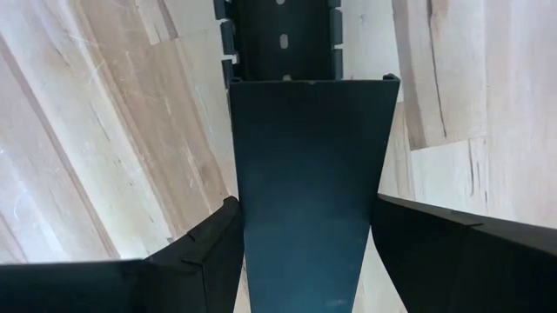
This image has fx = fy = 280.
Query: Which is at a greater distance from the camera, the flat cover @ (306, 174) or the spot at (50, 193)?
Result: the spot at (50, 193)
Query: How far away does the spot at (409, 106) sit from the point where this was shot?
Result: 16.3 cm
Query: Find the real distance, not the image one, between the flat cover @ (306, 174) and the spot at (111, 85).
Result: 14.4 cm
Query: distance from camera to the spot at (217, 154)?
Result: 18.3 cm
Query: Of the spot at (436, 296) and the spot at (120, 49), which has the smaller depth?
Result: the spot at (436, 296)
Query: Tell me the distance from the viewpoint to the spot at (406, 36).
Result: 15.1 cm
Query: Depth estimate for the spot at (111, 85), please.
Result: 17.3 cm
